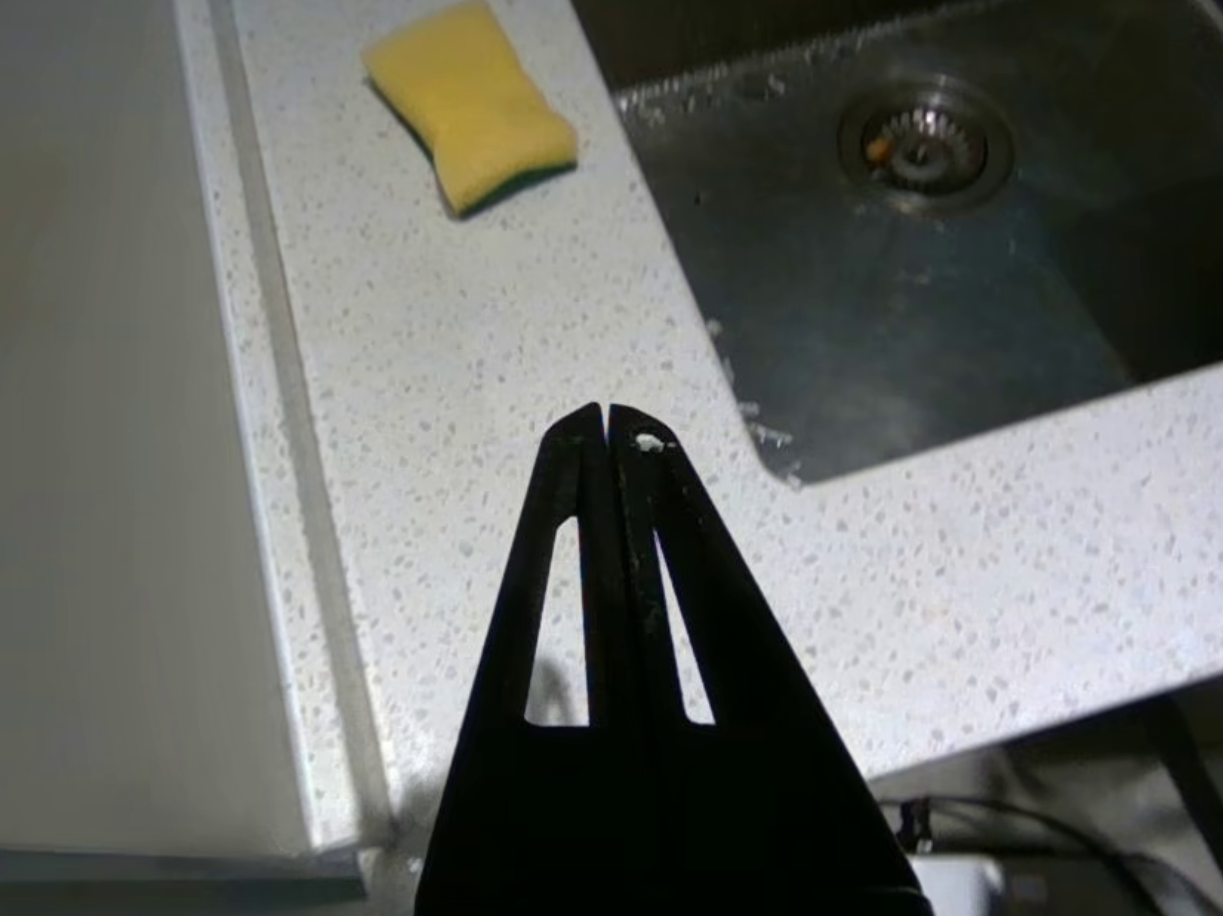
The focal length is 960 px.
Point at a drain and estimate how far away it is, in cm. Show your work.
Location: (926, 150)
Opposite edges: (839, 152), (1009, 136)
Apparent size = sqrt((1009 - 839)^2 + (152 - 136)^2) = 171 px
Physical size: about 11.6 cm
Depth = focal length * physical size / apparent size = 960 * 11.6 / 171 = 65.1 cm
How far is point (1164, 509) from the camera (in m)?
0.328
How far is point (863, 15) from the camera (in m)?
0.702
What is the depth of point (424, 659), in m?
0.315
